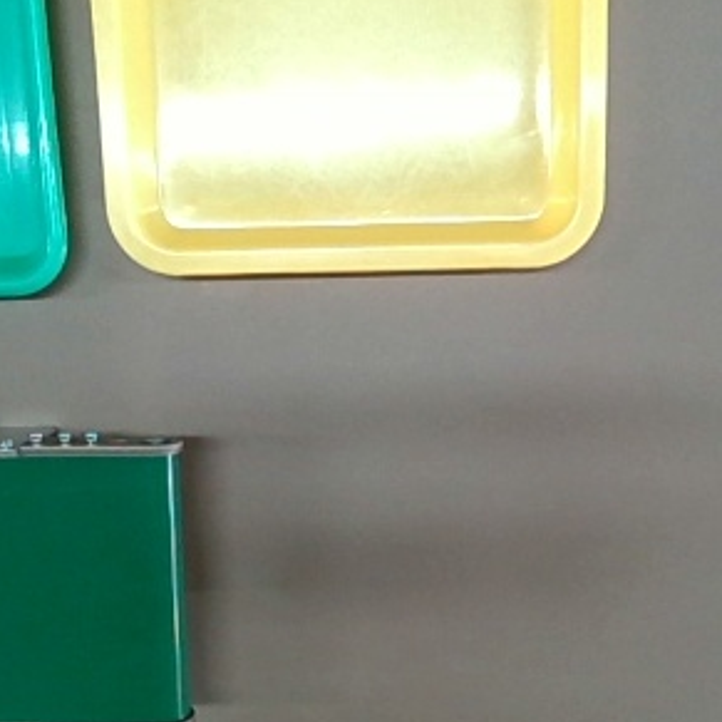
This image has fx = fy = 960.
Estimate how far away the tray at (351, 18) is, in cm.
49.9
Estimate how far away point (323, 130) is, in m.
0.527
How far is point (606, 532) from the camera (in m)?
0.567
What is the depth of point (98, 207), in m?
0.534
